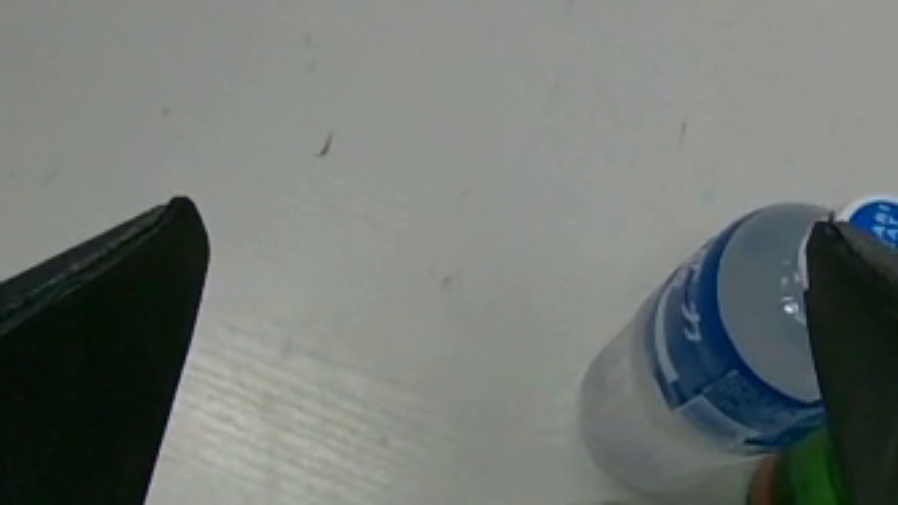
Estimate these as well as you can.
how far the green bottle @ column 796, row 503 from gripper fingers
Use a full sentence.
The distance from the fingertips to the green bottle @ column 796, row 503 is 27.4 cm.

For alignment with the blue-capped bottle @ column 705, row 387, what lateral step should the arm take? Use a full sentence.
The left/right displacement of the blue-capped bottle @ column 705, row 387 relative to the tool tip is 5.3 cm right.

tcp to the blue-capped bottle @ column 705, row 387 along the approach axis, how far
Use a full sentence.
The axial distance from the jaws to the blue-capped bottle @ column 705, row 387 is 5.4 cm.

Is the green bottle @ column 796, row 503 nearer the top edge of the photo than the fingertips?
No.

